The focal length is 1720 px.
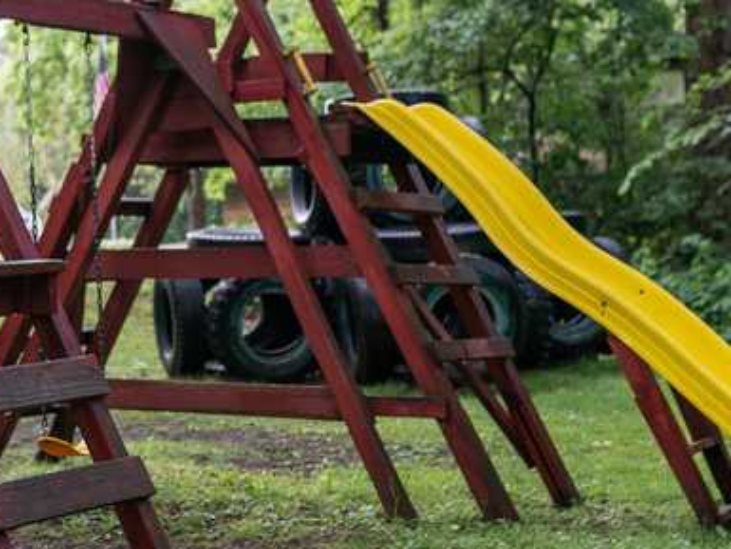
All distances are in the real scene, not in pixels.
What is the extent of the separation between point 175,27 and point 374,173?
5.65m

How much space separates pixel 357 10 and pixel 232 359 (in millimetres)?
9191

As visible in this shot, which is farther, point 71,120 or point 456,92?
point 71,120

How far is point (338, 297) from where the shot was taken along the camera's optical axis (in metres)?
13.3

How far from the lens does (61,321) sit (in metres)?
6.14

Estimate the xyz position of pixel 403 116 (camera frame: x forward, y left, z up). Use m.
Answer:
(8.14, -0.17, 0.74)

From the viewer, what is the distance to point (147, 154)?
8577 millimetres

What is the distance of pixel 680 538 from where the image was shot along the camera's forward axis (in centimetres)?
745

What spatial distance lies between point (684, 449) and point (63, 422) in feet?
10.3

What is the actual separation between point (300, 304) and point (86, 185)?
1185 mm

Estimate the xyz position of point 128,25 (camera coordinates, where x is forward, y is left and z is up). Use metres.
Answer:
(7.57, 1.05, 1.10)

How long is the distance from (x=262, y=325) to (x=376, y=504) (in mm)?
5878

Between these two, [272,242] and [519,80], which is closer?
[272,242]

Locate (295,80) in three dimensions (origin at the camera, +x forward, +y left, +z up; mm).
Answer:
(8241, 337, 925)

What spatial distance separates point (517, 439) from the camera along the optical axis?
849 cm

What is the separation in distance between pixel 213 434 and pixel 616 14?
8.57 m

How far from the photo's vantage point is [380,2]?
20481 mm

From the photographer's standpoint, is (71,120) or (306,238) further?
(71,120)

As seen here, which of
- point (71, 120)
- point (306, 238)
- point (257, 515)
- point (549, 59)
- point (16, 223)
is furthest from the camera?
point (71, 120)

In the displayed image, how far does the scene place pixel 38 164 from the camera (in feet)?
188

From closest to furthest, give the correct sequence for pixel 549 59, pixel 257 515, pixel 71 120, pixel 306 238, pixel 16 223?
pixel 16 223, pixel 257 515, pixel 306 238, pixel 549 59, pixel 71 120

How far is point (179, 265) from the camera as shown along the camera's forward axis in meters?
8.58

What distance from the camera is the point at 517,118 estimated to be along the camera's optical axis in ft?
62.5
